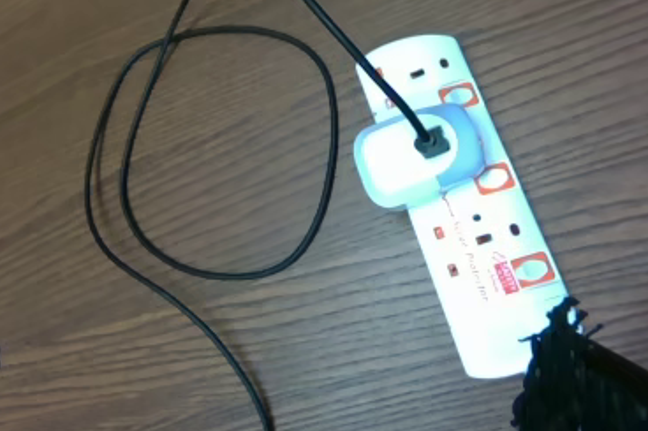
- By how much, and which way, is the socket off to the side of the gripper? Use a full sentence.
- The TCP must translate sideways to align with the socket, by 121mm right.
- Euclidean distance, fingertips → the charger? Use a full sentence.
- The gap between the jaw tips and the charger is about 240mm.
